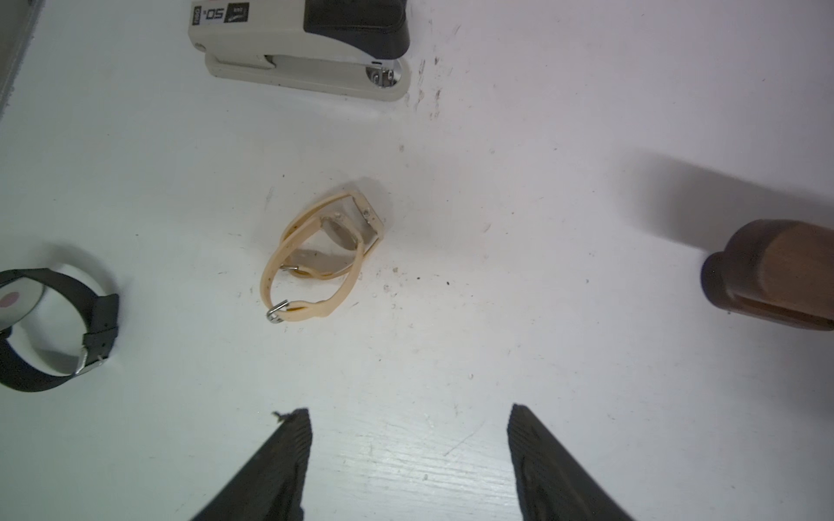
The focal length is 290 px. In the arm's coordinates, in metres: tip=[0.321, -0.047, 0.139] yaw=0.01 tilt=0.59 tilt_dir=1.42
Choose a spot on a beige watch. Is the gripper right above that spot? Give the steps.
Beige watch: at (316, 257)
Spot straight below the gripper: (394, 348)
Offset right in the picture ≈ -0.059 m
Offset up in the picture ≈ 0.065 m
Picture right, in the arm's axes = (cos(yaw), sin(yaw)) = (cos(0.01), sin(0.01)) = (1.000, 0.010)
Picture up, in the arm's axes = (-sin(yaw), cos(yaw)) = (-0.010, 1.000)
Move = offset right * picture right + offset up * picture up = -0.059 * (1.000, 0.010) + 0.065 * (-0.010, 1.000) = (-0.060, 0.064) m
New position = tip + move = (0.321, -0.047) + (-0.060, 0.064) = (0.261, 0.017) m
Length of the move = sqrt((-0.060)^2 + 0.064^2) = 0.088 m
Lined up (within 0.02 m)? 0.088 >= 0.02, so no
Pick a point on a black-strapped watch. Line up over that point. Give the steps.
Black-strapped watch: at (95, 333)
Spot straight below the gripper: (394, 348)
Offset right in the picture ≈ -0.188 m
Offset up in the picture ≈ 0.016 m
Picture right, in the arm's axes = (cos(yaw), sin(yaw)) = (cos(0.01), sin(0.01)) = (1.000, 0.010)
Picture up, in the arm's axes = (-sin(yaw), cos(yaw)) = (-0.010, 1.000)
Move = offset right * picture right + offset up * picture up = -0.188 * (1.000, 0.010) + 0.016 * (-0.010, 1.000) = (-0.188, 0.014) m
New position = tip + move = (0.321, -0.047) + (-0.188, 0.014) = (0.133, -0.033) m
Length of the move = sqrt((-0.188)^2 + 0.014^2) = 0.189 m
Already lined up (within 0.02 m)? 0.189 >= 0.02, so no
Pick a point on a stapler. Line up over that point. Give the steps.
Stapler: at (297, 57)
Spot straight below the gripper: (394, 348)
Offset right in the picture ≈ -0.075 m
Offset up in the picture ≈ 0.205 m
Picture right, in the arm's axes = (cos(yaw), sin(yaw)) = (cos(0.01), sin(0.01)) = (1.000, 0.010)
Picture up, in the arm's axes = (-sin(yaw), cos(yaw)) = (-0.010, 1.000)
Move = offset right * picture right + offset up * picture up = -0.075 * (1.000, 0.010) + 0.205 * (-0.010, 1.000) = (-0.077, 0.204) m
New position = tip + move = (0.321, -0.047) + (-0.077, 0.204) = (0.244, 0.157) m
Length of the move = sqrt((-0.077)^2 + 0.204^2) = 0.218 m
Already lined up (within 0.02 m)? 0.218 >= 0.02, so no
